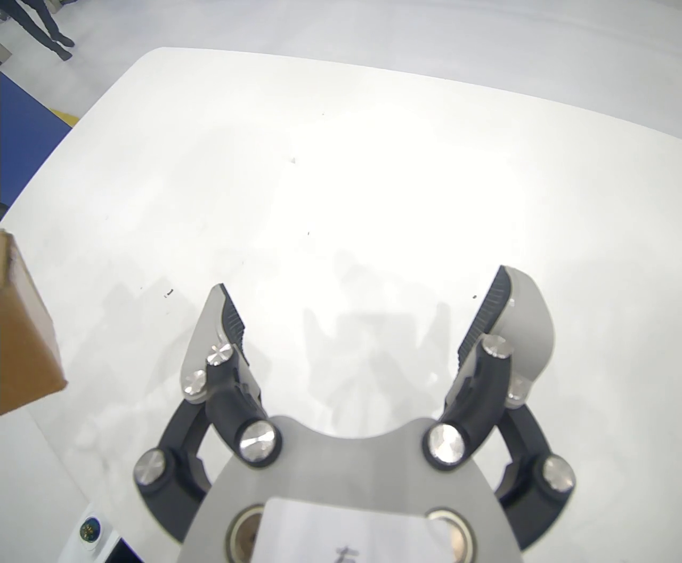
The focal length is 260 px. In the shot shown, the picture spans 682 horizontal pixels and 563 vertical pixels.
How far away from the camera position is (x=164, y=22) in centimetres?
222.6

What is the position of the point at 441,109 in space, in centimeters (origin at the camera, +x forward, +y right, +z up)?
(30.5, 10.8, 19.0)

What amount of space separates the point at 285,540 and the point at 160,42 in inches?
131.24

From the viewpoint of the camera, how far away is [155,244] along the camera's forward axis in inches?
11.87

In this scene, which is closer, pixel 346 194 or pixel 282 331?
pixel 282 331

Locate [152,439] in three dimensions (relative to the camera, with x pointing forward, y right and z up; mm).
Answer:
(219, -187, -160)

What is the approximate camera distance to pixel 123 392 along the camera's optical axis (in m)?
0.239

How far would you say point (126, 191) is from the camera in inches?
13.70

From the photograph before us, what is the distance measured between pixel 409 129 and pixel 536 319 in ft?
0.947

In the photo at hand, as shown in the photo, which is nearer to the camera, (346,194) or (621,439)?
(621,439)

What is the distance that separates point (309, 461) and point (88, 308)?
390 mm

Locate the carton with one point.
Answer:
(24, 341)

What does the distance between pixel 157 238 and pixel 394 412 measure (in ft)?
1.089

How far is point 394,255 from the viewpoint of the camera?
24.8 cm

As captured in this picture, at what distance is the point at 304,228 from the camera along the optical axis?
0.901ft

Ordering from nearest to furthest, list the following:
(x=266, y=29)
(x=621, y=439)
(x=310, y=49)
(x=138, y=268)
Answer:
(x=621, y=439) < (x=138, y=268) < (x=310, y=49) < (x=266, y=29)

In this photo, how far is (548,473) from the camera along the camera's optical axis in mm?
63

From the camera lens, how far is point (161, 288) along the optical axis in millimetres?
277
